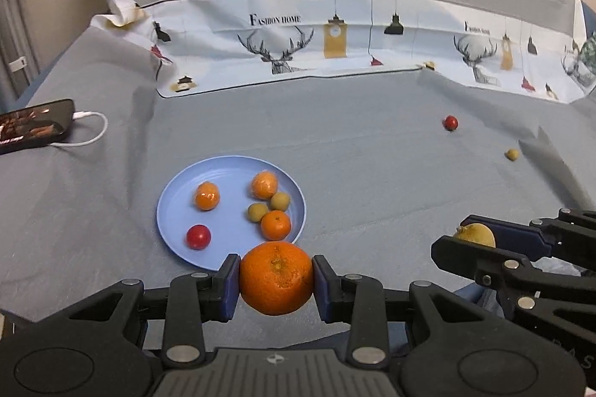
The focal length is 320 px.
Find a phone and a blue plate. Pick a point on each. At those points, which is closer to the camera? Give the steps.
Phone: pixel (20, 129), depth ≈ 28.8 cm
Blue plate: pixel (171, 207), depth ≈ 42.7 cm
Depths: 28.8 < 42.7
Answer: phone
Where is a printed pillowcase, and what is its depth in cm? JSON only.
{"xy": [330, 41], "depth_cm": 75.9}
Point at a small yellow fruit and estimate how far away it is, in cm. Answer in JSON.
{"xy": [511, 154], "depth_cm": 55.6}
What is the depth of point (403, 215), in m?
0.45
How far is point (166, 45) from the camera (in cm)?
66.9
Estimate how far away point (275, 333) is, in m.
0.33
